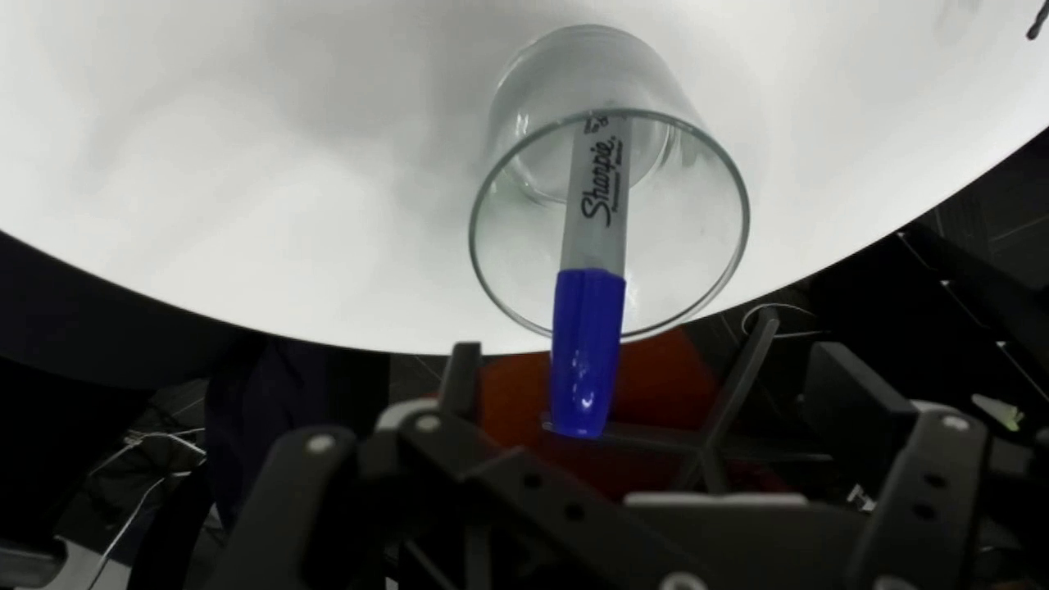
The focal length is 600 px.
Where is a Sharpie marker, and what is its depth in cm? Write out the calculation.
Pixel: (592, 285)
Edges: (558, 273), (623, 279)
Apparent span = sqrt((623 - 558)^2 + (279 - 273)^2) = 65 px
Real span ≈ 2.1 cm
Distance = focal length * real span / apparent span = 600 * 2.1 / 65 = 19.4 cm
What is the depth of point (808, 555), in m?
0.085
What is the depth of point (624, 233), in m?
0.200
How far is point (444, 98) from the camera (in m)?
0.241
